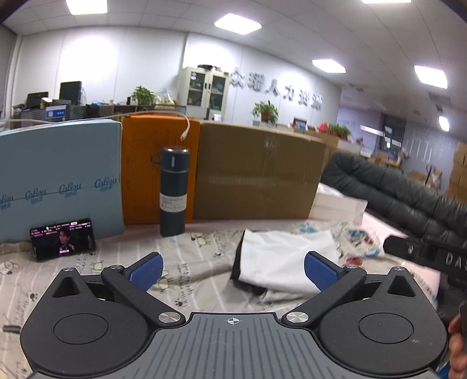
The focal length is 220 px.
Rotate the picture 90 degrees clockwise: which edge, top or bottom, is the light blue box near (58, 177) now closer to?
top
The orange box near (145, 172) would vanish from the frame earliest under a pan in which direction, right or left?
right
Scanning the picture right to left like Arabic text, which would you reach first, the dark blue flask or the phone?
the dark blue flask
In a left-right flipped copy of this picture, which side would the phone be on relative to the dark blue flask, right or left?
right
